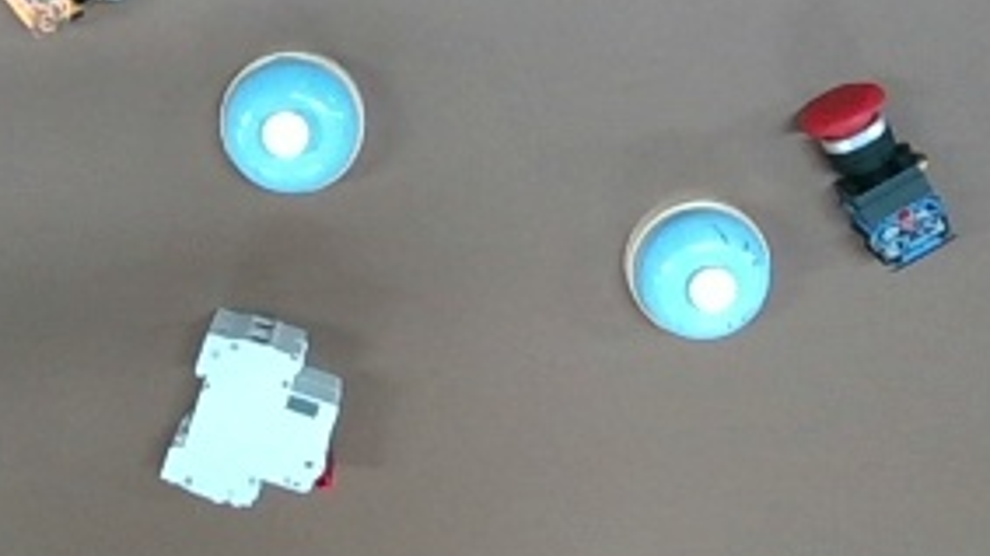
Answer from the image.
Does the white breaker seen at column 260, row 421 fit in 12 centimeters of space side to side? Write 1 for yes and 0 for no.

1

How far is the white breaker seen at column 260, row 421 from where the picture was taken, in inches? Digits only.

23.6

